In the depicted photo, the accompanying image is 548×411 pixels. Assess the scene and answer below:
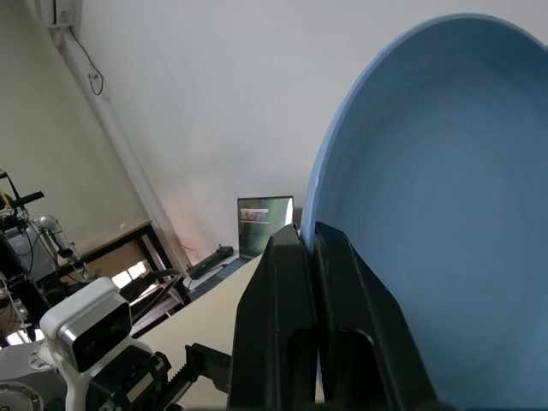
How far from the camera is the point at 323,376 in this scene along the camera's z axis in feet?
0.228

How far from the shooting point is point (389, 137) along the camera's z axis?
127mm

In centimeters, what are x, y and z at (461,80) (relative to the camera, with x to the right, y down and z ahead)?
(7.8, -5.1, 13.6)

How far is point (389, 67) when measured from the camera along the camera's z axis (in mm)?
109

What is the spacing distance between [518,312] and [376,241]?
86 mm

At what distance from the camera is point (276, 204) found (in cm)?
101.4

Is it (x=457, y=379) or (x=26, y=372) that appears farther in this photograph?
(x=26, y=372)

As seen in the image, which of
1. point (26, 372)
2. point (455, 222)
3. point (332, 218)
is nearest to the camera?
point (332, 218)

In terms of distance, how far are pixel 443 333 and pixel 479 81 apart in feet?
0.345

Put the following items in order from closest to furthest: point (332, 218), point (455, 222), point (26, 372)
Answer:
point (332, 218) → point (455, 222) → point (26, 372)

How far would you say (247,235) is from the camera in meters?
1.138

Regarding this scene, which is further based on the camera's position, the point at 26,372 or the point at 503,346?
the point at 26,372

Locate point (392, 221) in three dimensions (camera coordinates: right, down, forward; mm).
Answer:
(47, 6, 129)

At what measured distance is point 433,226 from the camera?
0.137 m

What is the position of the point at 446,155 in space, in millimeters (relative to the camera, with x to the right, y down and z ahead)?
(74, -21, 141)

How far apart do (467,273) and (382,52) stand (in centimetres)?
10.0

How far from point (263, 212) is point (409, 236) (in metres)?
0.938

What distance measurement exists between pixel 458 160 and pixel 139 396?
23.4 cm

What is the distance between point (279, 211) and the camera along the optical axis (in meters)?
1.005

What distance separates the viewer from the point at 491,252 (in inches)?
5.89

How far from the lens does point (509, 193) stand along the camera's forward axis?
152 millimetres

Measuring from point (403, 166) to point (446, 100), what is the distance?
35 millimetres
